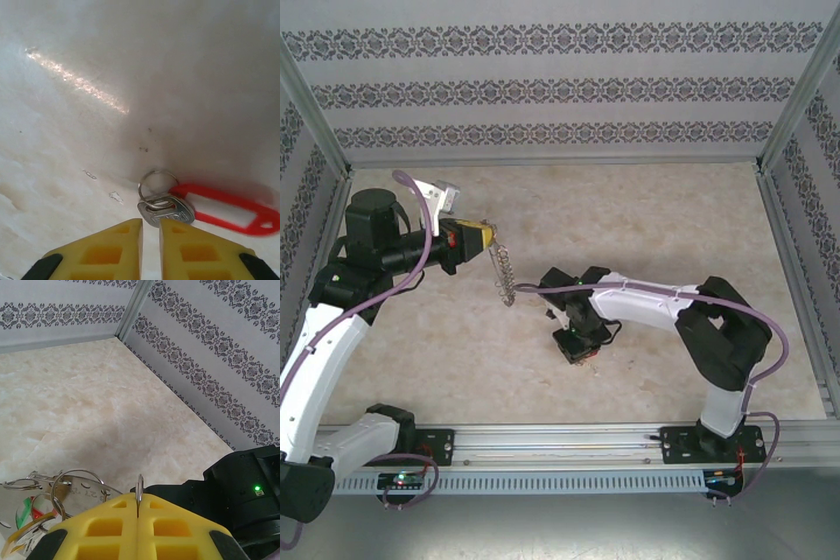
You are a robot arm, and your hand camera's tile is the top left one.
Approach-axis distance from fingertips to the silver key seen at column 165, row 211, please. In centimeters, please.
Roughly 1.2 cm
